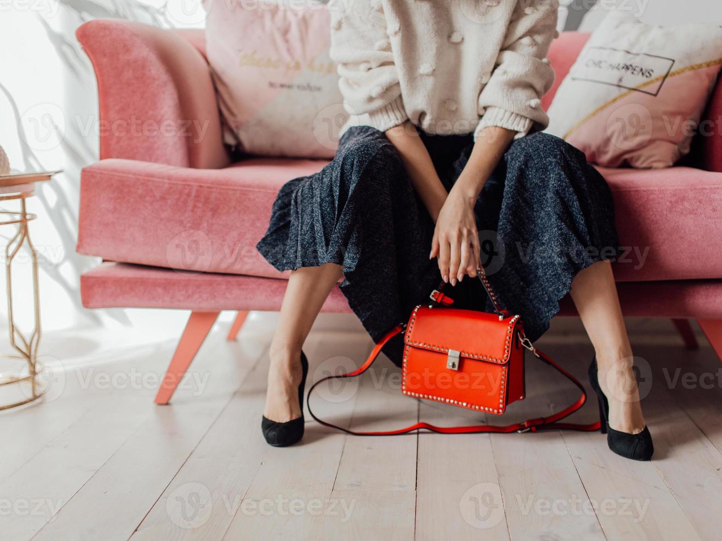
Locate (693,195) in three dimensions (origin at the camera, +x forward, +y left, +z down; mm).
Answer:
(1126, -582, -131)

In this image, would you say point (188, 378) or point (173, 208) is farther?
point (188, 378)

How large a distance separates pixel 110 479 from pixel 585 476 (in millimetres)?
717

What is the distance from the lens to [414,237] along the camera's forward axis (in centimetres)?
114

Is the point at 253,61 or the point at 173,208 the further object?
the point at 253,61

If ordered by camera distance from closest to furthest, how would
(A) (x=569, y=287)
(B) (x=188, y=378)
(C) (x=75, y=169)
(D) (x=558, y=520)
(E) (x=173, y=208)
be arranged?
(D) (x=558, y=520)
(A) (x=569, y=287)
(E) (x=173, y=208)
(B) (x=188, y=378)
(C) (x=75, y=169)

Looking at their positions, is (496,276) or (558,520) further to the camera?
(496,276)

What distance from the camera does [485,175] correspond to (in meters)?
1.13

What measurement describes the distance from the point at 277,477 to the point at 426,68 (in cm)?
76

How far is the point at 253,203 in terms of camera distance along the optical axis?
47.9 inches

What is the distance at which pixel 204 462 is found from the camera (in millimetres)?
1042

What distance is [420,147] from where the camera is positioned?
1.19m

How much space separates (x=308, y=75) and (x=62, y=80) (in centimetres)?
73

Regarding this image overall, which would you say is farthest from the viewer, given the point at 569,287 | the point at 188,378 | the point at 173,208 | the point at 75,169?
the point at 75,169

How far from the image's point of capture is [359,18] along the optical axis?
122cm

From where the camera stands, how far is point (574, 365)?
1.55 metres

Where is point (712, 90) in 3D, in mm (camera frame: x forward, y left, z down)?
(1488, -812, -416)

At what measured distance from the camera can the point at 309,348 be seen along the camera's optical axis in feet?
5.67

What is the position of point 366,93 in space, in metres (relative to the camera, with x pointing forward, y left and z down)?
(1.21, -0.01, -0.33)

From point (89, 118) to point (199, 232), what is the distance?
88 cm

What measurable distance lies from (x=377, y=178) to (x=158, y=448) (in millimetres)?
583

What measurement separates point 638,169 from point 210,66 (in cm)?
107

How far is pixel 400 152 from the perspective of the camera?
3.90 ft
